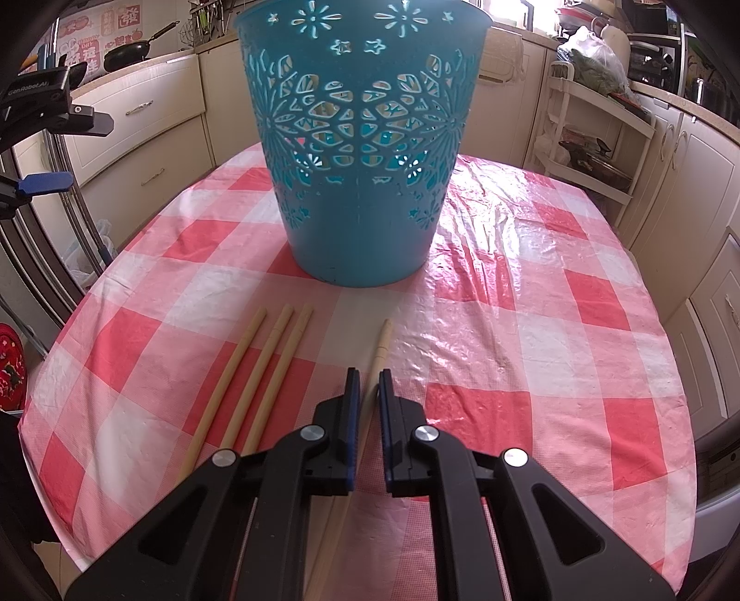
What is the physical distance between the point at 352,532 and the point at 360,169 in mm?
149

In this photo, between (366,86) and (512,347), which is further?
(512,347)

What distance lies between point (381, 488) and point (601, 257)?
274mm

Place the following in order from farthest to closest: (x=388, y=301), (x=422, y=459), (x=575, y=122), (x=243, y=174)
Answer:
(x=575, y=122)
(x=243, y=174)
(x=388, y=301)
(x=422, y=459)

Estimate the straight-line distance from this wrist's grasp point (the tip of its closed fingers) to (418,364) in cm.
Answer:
2.7

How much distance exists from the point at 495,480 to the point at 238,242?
0.221 meters

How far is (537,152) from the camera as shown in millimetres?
741

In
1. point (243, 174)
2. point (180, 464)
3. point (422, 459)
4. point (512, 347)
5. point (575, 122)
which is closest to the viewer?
point (422, 459)

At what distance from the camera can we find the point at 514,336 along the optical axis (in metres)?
0.150

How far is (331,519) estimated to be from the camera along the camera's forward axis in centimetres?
9.0

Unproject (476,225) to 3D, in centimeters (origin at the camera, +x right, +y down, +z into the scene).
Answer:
(9.0, -7.2, 22.2)

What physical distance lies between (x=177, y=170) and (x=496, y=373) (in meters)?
1.478

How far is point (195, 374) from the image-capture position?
12.9 cm

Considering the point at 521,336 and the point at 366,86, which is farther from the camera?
the point at 521,336

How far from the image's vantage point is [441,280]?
0.179m

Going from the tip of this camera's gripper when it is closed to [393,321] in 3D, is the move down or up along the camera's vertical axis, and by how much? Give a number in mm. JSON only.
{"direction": "up", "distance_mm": 30}

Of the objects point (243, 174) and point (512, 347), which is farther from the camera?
point (243, 174)

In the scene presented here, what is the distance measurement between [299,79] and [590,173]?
0.963 m

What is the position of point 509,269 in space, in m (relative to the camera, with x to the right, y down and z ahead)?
(0.101, -0.029, 0.188)

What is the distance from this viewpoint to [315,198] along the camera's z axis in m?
0.126

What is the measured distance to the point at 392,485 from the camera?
6.4 cm

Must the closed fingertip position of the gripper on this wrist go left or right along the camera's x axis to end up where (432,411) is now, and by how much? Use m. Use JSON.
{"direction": "right", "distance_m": 0.028}

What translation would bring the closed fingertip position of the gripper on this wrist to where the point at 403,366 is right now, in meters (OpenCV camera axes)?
(0.016, -0.008, 0.009)

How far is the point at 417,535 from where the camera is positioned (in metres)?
0.085

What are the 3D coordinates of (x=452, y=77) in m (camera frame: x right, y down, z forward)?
(0.033, -0.094, 0.083)

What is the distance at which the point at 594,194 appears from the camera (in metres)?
0.712

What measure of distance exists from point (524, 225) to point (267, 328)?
0.232 metres
